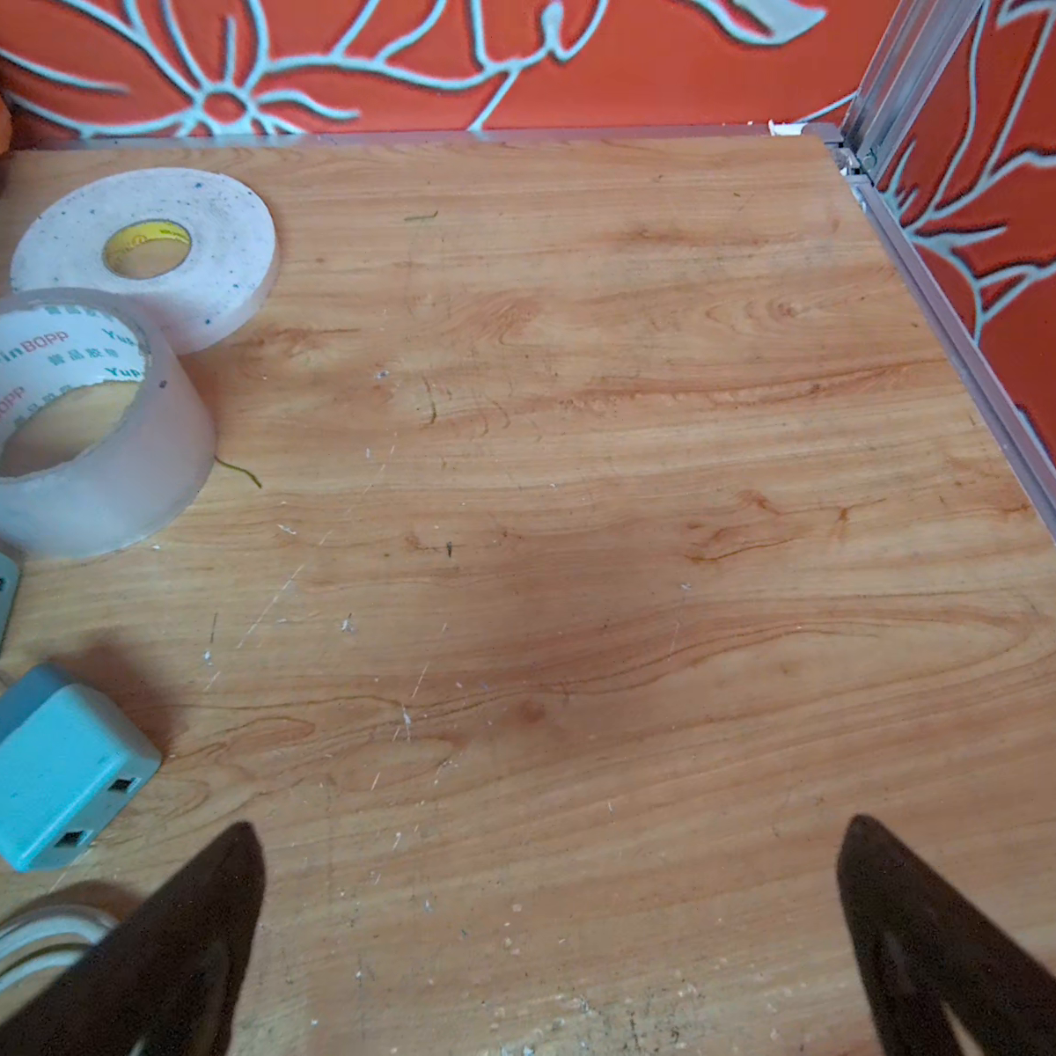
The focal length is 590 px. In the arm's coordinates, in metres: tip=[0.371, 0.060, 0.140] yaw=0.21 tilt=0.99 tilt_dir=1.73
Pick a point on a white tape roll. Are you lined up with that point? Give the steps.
White tape roll: pixel (148, 253)
Going straight down, the gripper lands at: (526, 868)
Gap right in the picture ~ -0.211 m
Gap up in the picture ~ 0.264 m
Picture right, in the arm's axes = (cos(yaw), sin(yaw)) = (cos(0.21), sin(0.21)) = (0.978, 0.208)
Picture up, in the arm's axes = (-sin(yaw), cos(yaw)) = (-0.208, 0.978)
Move = gap right * picture right + gap up * picture up = -0.211 * (0.978, 0.208) + 0.264 * (-0.208, 0.978) = (-0.261, 0.214) m
Goal = tip + move = (0.371, 0.060) + (-0.261, 0.214) = (0.110, 0.274) m
Length of the move = sqrt((-0.261)**2 + 0.214**2) = 0.338 m
Lined up (within 0.02 m)? 0.338 >= 0.02, so no
